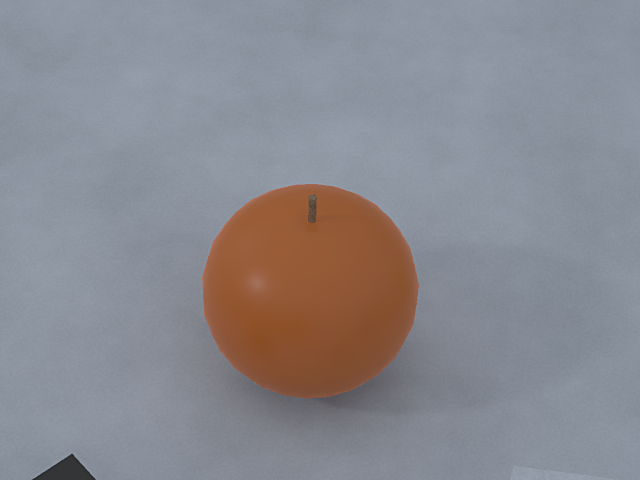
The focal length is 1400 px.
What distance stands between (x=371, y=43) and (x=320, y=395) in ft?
0.673

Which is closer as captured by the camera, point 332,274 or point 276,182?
point 332,274

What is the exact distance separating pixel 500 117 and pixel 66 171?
6.95 inches

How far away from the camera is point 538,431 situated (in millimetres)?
464

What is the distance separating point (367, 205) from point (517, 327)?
8.2 cm

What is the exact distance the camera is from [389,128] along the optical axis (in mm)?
566

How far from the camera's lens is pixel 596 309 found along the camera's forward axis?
0.502m

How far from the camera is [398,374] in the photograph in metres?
0.479

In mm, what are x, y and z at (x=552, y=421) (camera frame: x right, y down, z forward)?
(78, 61, 467)

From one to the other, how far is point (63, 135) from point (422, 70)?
0.501ft

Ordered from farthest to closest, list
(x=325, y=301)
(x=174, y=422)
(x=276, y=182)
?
(x=276, y=182), (x=174, y=422), (x=325, y=301)

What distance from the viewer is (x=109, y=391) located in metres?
0.471

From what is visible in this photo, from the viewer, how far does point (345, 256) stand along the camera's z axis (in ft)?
1.413

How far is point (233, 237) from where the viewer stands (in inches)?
17.43

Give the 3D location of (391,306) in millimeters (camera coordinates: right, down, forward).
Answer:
(22, 21, 437)

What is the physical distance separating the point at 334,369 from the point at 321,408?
3.7cm

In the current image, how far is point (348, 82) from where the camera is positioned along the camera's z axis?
58.6cm

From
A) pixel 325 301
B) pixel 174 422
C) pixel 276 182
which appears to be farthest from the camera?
pixel 276 182

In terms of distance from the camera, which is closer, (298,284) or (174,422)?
(298,284)

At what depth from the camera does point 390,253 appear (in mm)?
440

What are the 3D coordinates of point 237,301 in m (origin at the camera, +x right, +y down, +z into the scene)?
(-0.026, 0.019, 0.434)

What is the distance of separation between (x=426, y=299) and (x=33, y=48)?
212 millimetres
